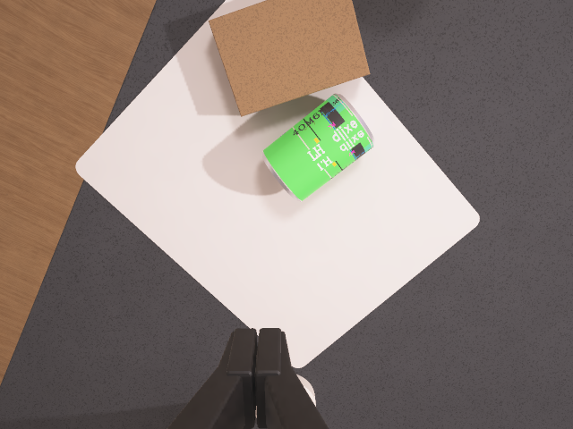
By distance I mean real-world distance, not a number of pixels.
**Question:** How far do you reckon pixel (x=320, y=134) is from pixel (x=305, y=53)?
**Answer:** 0.09 m

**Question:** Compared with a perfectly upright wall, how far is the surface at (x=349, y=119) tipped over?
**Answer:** 76°

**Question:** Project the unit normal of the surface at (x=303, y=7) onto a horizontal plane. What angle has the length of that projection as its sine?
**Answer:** 0°

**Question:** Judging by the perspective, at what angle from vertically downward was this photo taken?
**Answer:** 16°

